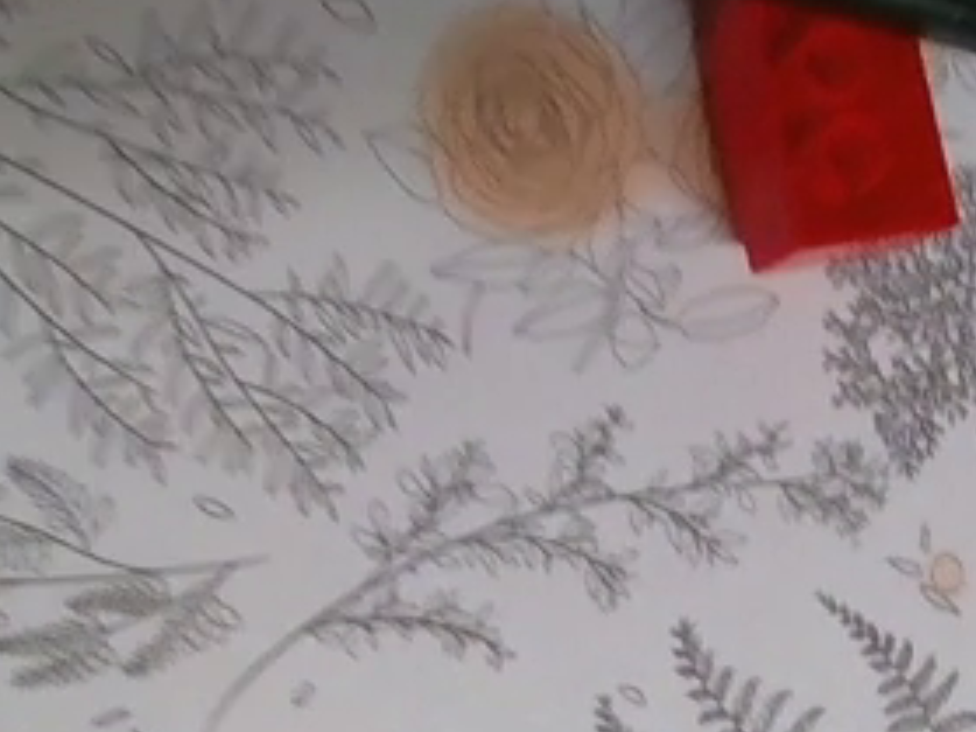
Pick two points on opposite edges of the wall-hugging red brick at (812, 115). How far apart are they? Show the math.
Real size ≈ 3.8 cm
Opposite edges: (710, 133), (930, 95)
Size in the image = √((930 − 710)² + (133 − 95)²) = 223 px
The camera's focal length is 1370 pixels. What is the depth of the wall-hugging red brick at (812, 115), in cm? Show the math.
Distance from the camera = focal length × real size / size in the image = 1370 × 3.8 / 223 = 23.3 cm
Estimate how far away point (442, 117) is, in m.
0.230
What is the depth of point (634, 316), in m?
0.242
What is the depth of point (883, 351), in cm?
25.8
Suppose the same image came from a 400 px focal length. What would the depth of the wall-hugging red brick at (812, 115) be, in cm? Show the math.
Distance from the camera = focal length × real size / size in the image = 400 × 3.8 / 223 = 6.8 cm
